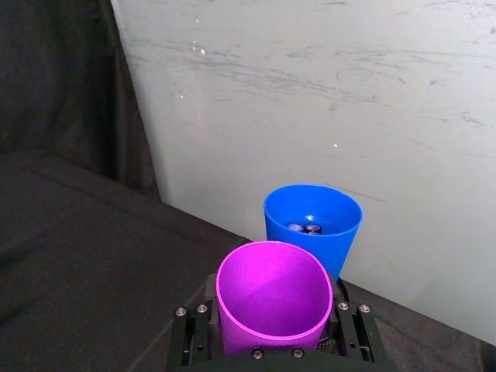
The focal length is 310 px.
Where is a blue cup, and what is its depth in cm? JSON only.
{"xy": [302, 204], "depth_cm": 22.7}
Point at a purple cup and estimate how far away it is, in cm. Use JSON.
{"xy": [274, 292], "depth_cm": 16.7}
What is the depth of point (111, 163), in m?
0.845
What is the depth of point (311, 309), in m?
0.154
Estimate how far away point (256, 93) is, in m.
0.633
